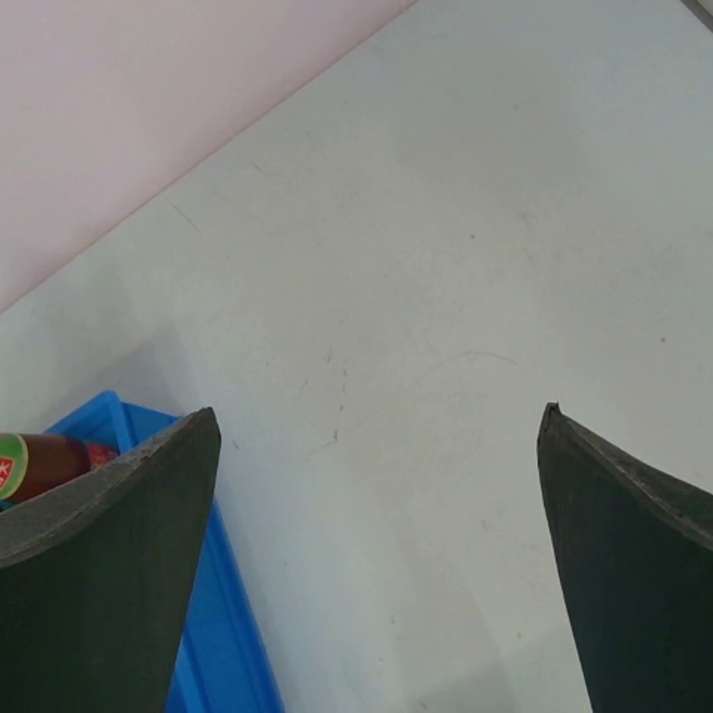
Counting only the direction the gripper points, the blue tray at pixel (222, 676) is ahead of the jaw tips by 1.4cm.
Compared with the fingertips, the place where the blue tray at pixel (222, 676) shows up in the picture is lower.
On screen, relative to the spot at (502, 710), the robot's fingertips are higher.
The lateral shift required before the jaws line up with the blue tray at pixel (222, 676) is 9.9cm to the left.
